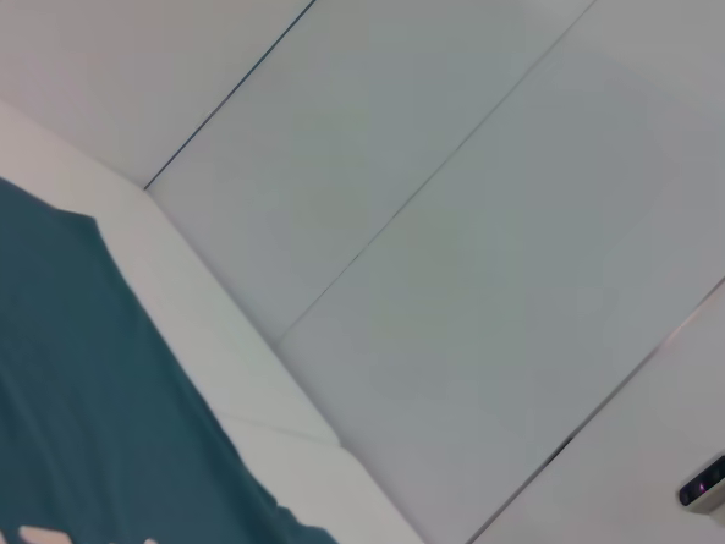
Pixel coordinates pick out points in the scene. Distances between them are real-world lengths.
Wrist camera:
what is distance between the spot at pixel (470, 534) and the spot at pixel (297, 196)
~21.3 inches
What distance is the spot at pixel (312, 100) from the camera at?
Somewhere near 45.8 inches.
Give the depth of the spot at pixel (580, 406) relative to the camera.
Around 34.9 inches.
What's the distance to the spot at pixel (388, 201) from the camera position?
42.1 inches.
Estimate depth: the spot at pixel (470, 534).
Close to 35.0 inches.
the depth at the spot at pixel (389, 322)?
About 39.9 inches from the camera.
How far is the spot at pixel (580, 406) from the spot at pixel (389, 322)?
Approximately 10.6 inches.
